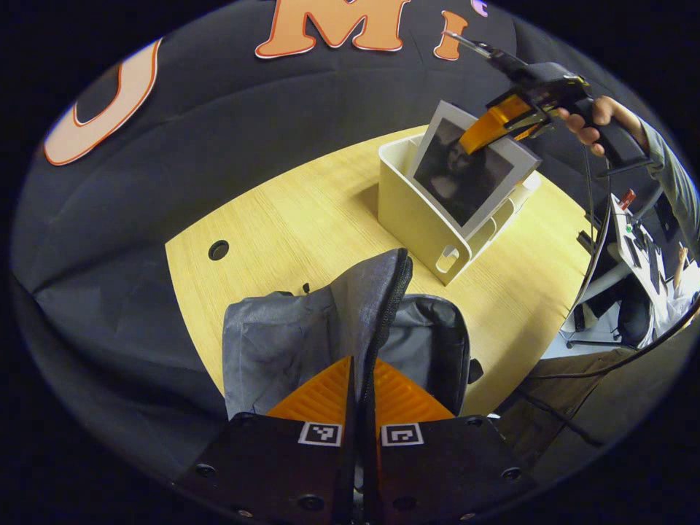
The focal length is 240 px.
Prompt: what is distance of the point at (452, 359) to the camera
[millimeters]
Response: about 309 millimeters

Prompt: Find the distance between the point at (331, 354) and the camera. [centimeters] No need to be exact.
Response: about 34 centimeters

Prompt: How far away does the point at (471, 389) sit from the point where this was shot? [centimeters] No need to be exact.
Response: about 32 centimeters

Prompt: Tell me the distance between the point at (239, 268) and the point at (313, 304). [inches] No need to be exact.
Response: about 8 inches

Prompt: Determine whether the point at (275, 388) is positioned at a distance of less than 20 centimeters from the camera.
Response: no

